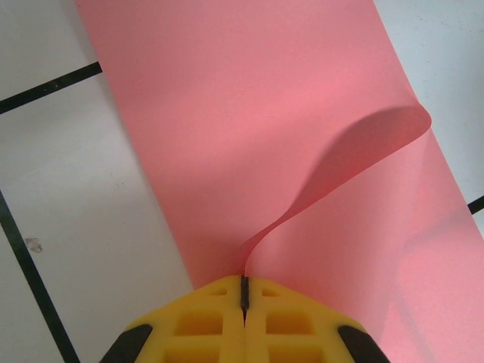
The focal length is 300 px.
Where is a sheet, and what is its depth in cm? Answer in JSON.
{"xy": [228, 113], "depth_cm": 10.1}
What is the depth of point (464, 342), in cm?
10.2
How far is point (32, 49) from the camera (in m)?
0.10
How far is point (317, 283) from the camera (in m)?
0.10
